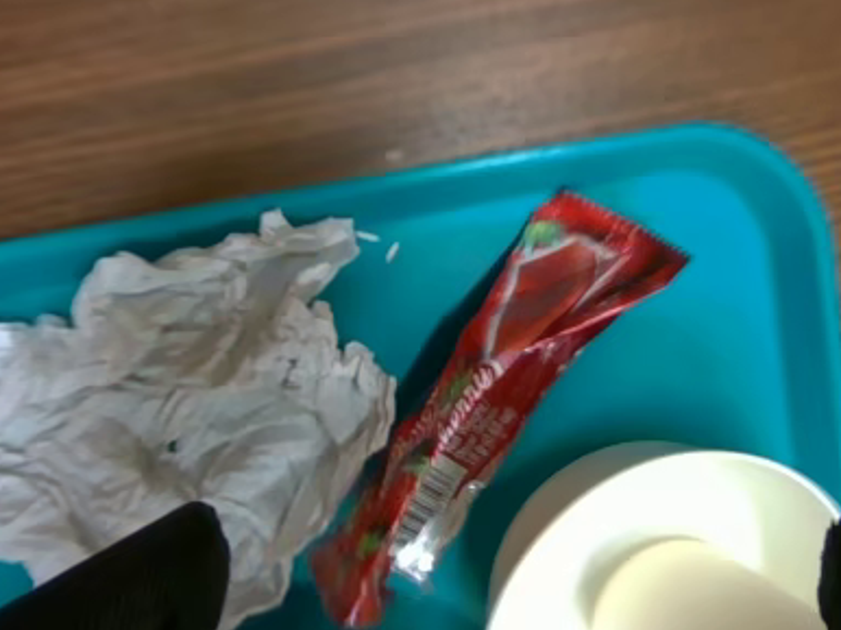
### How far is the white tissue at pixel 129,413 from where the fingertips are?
Approximately 14.8cm.

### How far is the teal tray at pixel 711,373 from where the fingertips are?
Approximately 15.9cm.

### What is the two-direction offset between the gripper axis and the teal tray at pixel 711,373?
6.3cm to the right and 5.9cm down.

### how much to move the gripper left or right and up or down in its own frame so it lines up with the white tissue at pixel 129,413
11.0cm to the left and 4.4cm down.

